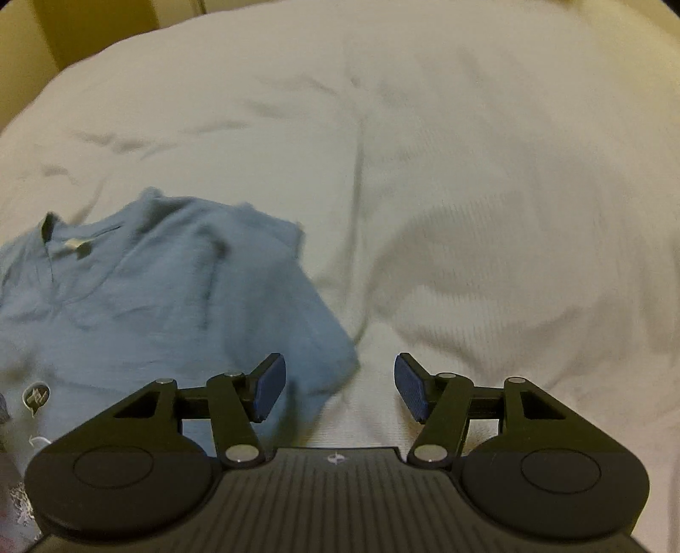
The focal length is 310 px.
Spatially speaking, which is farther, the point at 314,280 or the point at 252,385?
the point at 314,280

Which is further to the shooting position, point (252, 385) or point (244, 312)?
point (244, 312)

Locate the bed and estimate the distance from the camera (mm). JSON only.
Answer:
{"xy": [489, 179], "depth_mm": 188}

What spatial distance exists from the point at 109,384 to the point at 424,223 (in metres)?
0.235

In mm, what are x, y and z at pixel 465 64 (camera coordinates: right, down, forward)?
(128, -225, 236)

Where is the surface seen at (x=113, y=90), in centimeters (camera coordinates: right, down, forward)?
(-42.4, -38.0, 39.4)

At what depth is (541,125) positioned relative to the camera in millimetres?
186

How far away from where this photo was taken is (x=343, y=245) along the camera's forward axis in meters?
0.219

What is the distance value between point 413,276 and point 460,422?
13.4cm

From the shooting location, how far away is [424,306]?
186 mm

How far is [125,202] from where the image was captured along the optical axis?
26.0 cm

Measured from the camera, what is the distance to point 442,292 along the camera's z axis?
0.185m

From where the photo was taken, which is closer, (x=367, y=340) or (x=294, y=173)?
(x=367, y=340)

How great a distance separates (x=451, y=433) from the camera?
6.3cm

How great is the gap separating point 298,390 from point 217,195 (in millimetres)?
177

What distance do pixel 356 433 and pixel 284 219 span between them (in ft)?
0.496

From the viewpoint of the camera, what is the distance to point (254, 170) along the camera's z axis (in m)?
0.260

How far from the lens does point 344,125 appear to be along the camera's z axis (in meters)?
0.279

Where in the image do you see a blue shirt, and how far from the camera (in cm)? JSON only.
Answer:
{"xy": [170, 294], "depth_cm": 18.8}
